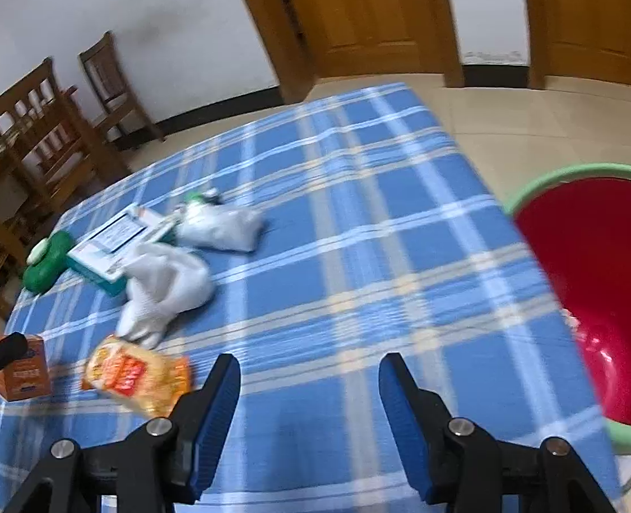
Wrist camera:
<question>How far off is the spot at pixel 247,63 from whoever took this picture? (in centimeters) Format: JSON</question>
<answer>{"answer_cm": 170.3}</answer>
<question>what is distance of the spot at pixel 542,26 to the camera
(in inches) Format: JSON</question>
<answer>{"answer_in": 42.7}</answer>
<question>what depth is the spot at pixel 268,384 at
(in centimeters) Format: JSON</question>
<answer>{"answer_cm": 17.4}</answer>
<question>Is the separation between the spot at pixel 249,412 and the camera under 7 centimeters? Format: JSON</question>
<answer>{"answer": false}</answer>
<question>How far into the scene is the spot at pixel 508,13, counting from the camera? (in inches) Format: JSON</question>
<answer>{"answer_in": 43.2}</answer>
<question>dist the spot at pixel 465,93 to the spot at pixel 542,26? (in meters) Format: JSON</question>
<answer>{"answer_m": 0.576}</answer>
